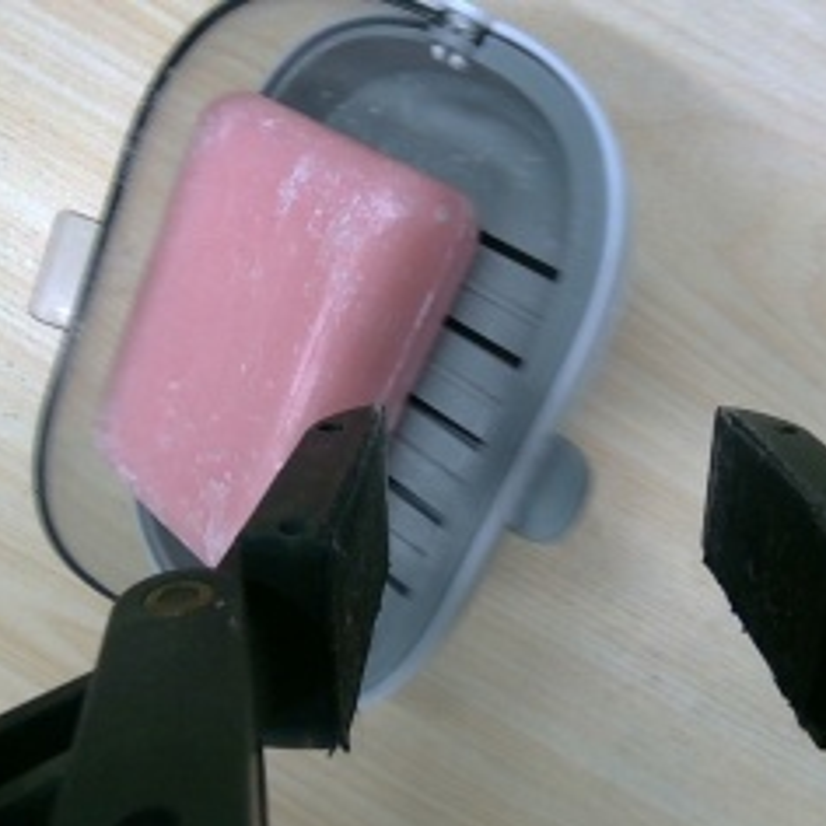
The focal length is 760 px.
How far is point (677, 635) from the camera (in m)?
0.20
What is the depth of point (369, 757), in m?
0.21
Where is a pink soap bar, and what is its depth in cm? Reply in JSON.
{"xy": [313, 253], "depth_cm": 15.0}
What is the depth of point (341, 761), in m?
0.22
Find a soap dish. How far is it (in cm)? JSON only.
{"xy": [421, 78], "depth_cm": 16.6}
